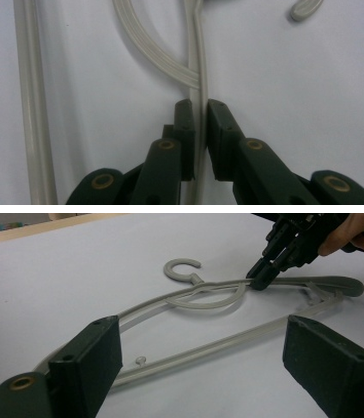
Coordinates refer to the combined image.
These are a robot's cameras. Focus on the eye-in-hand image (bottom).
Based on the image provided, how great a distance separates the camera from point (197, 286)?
31.3 cm

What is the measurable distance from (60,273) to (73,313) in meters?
0.089

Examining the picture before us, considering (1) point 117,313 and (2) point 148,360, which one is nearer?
(2) point 148,360

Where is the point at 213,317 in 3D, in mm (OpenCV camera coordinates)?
(40, 2, 282)

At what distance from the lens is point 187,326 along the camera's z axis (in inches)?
10.44

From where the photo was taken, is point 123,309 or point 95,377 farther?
point 123,309

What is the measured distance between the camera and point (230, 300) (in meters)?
0.303

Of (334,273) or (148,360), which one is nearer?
(148,360)

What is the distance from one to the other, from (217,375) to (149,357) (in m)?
0.070

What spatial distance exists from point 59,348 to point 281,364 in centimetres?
23.1

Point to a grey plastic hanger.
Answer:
(209, 298)

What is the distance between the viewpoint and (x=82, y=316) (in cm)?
26.0

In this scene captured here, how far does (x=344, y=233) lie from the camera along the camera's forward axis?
0.243 metres

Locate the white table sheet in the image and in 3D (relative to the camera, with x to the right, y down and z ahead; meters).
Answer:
(71, 266), at (-0.163, -0.072, 0.329)

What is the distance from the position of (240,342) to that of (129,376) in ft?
0.417

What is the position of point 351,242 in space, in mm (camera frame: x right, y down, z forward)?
(209, -91, 269)

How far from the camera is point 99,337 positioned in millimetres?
79

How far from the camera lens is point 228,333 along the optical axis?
0.865 feet

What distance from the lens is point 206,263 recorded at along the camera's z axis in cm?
37.5
